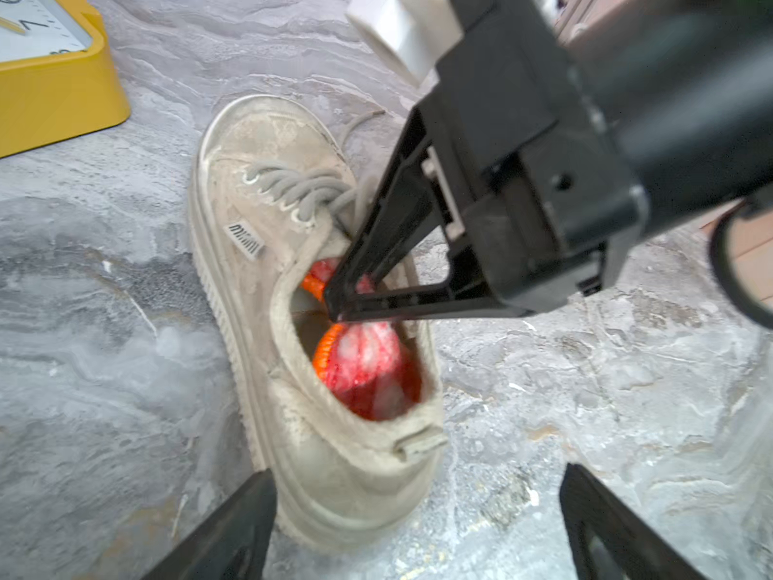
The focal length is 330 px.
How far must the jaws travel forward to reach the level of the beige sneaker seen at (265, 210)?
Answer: 84mm.
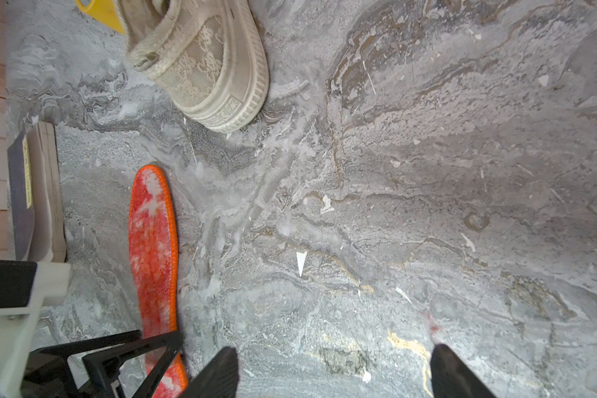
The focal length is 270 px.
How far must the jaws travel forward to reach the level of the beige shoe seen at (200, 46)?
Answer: 150mm.
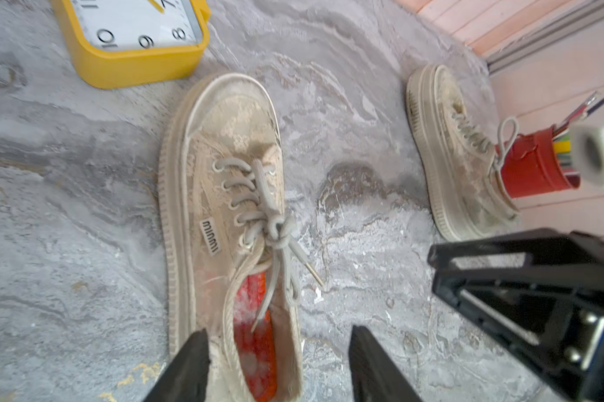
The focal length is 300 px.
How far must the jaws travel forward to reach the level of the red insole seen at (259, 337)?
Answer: 73mm.
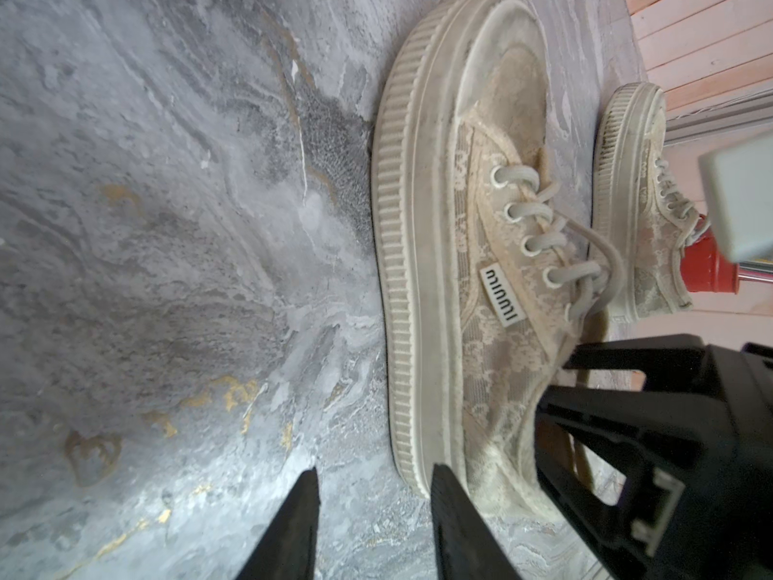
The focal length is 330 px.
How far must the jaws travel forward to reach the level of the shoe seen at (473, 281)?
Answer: 63mm.
